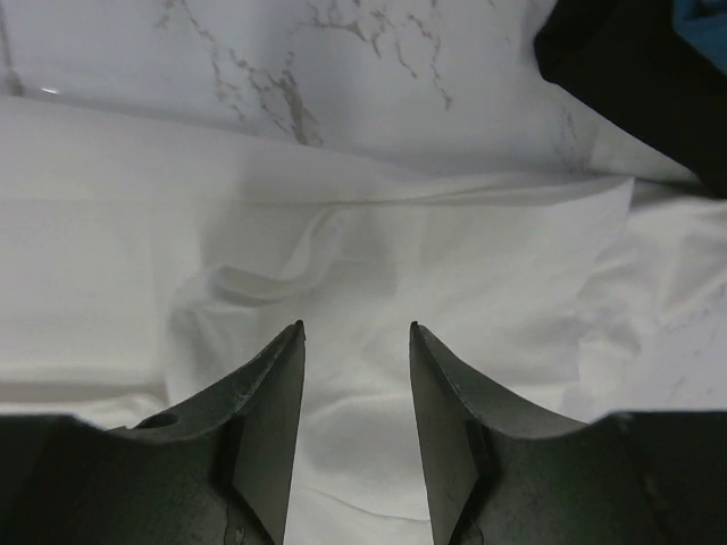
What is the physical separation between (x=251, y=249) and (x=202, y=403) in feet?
0.259

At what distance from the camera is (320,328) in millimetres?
175

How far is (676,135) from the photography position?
5.89 inches

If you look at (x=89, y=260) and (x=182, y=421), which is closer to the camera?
(x=182, y=421)

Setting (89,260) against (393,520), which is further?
(393,520)

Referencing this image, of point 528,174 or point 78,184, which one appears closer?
point 78,184

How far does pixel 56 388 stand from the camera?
0.158 metres

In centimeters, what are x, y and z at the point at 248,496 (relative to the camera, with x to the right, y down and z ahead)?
(-1.9, 3.8, 7.5)

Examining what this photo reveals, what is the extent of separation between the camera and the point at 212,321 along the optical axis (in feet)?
0.521

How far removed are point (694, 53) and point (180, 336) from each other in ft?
0.593

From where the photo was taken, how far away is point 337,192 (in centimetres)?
15.4

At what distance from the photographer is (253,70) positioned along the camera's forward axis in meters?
0.131

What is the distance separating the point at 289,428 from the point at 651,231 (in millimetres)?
184

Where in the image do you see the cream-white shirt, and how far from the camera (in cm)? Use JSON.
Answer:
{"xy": [375, 261], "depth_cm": 17.0}

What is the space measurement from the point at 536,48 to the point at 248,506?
0.154 metres

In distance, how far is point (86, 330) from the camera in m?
0.151

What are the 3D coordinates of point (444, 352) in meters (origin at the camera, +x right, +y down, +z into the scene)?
(0.022, 0.021, 0.116)

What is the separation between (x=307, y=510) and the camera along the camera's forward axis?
22.4 centimetres
